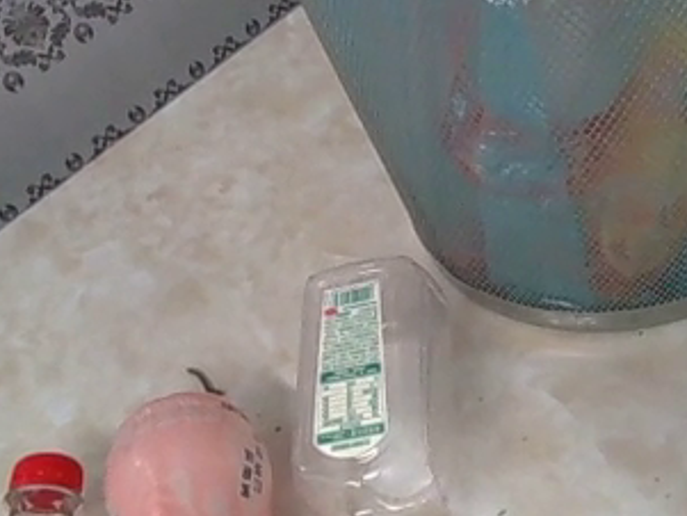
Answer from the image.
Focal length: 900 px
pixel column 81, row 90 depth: 68 centimeters
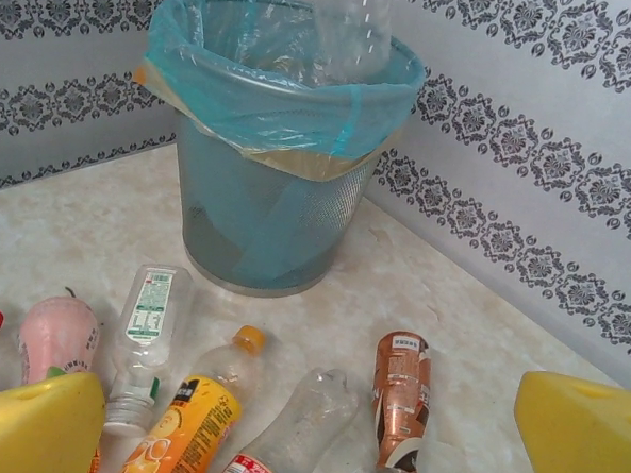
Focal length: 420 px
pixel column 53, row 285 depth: 47 centimeters
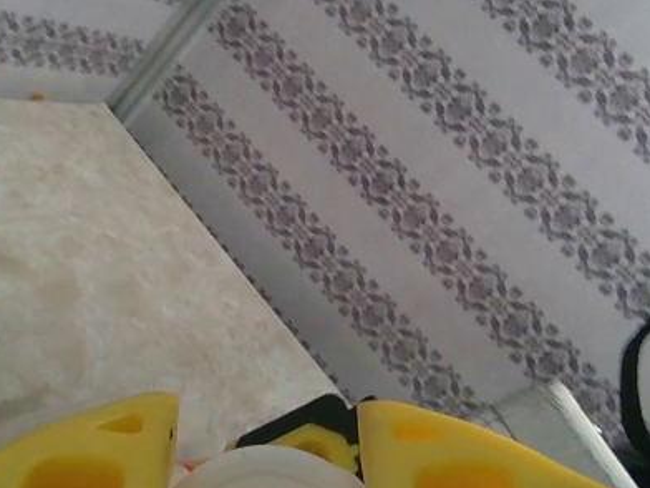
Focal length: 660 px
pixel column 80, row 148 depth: 78 centimeters
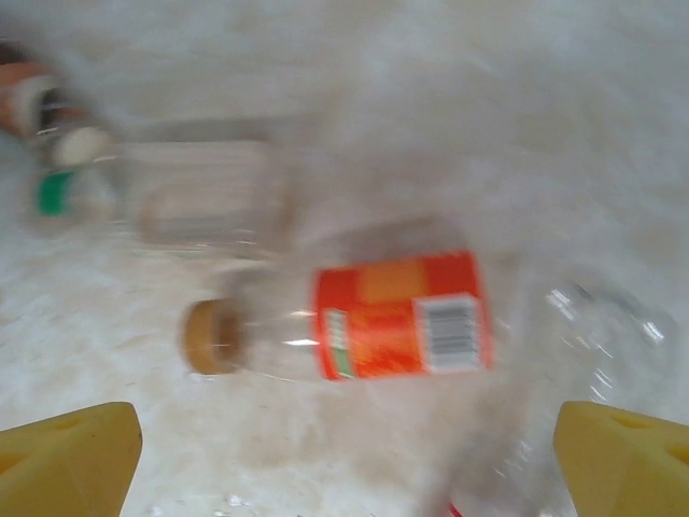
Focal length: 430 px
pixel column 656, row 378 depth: 22 centimeters
